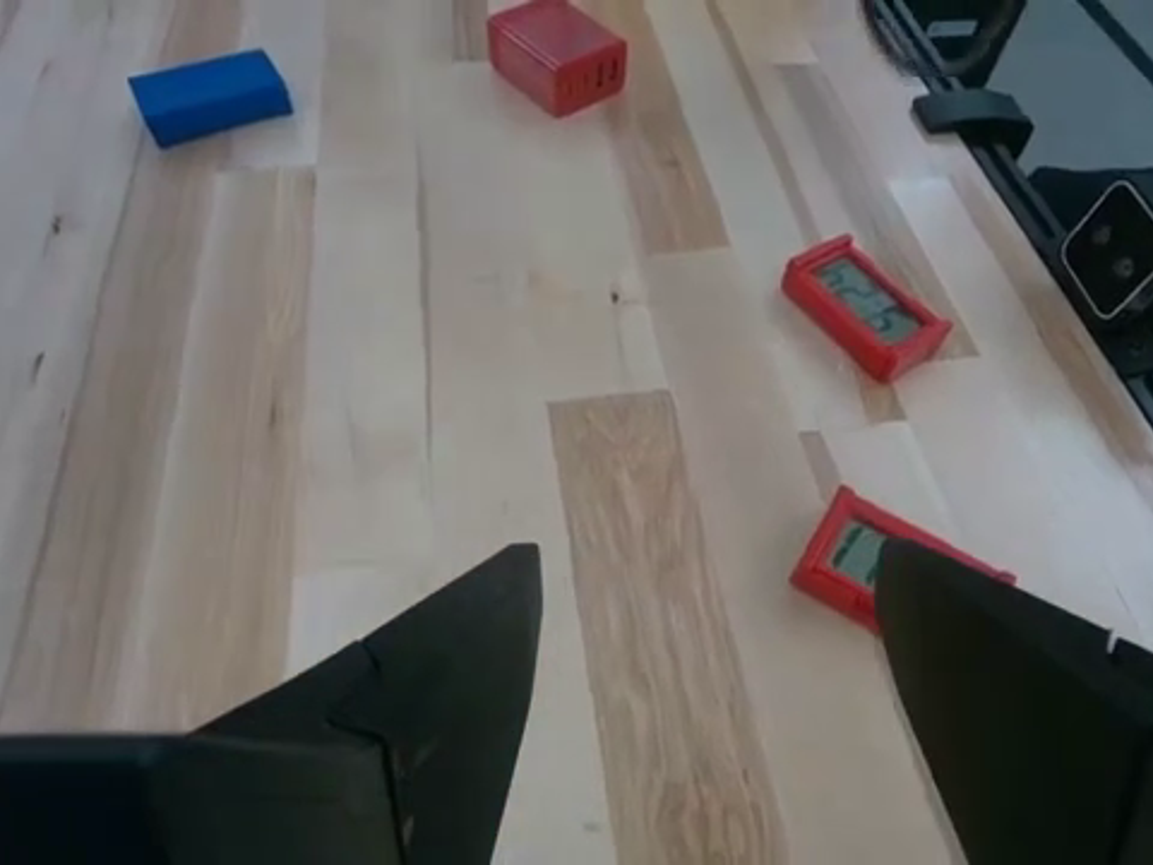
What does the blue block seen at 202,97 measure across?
about 3.5 cm
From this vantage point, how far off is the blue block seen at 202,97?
about 35.1 cm
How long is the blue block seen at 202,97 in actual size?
about 6.1 cm
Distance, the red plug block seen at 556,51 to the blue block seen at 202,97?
about 16.3 cm
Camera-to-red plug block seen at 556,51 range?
about 37.4 cm
